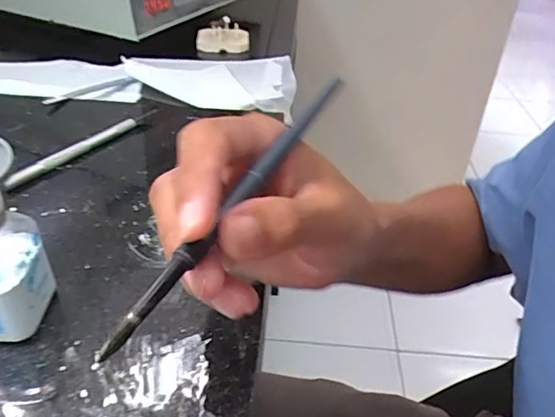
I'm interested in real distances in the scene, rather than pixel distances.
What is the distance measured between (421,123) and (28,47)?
0.83 meters

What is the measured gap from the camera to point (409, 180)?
4.002 feet

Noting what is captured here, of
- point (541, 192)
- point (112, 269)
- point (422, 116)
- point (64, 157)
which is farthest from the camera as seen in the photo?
point (422, 116)

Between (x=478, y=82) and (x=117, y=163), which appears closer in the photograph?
(x=117, y=163)

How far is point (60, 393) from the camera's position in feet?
0.69

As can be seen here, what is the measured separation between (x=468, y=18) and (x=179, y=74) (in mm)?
823

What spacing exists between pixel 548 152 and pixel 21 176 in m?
0.35

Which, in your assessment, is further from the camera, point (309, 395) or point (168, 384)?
point (309, 395)

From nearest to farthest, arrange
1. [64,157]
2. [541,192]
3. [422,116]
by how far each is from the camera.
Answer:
[541,192], [64,157], [422,116]

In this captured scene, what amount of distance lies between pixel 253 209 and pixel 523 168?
25.0 centimetres

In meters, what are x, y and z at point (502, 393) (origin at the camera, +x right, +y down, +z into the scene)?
(0.283, 0.231, 0.614)

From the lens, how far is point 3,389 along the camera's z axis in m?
0.21

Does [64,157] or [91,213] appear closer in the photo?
[91,213]

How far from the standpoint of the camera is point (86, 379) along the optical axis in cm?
21.7

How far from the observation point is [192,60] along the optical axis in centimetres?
58.5

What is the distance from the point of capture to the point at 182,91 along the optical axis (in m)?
0.55

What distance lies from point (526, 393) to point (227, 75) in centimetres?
43.7

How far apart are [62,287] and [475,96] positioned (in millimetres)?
1151

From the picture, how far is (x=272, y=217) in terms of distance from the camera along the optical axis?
173 millimetres

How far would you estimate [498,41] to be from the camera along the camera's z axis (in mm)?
1160

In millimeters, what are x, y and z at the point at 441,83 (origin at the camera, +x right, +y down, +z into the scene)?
(381, -292, 1139)

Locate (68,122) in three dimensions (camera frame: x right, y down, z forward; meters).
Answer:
(-0.179, -0.074, 0.419)

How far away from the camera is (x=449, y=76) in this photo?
1146 mm
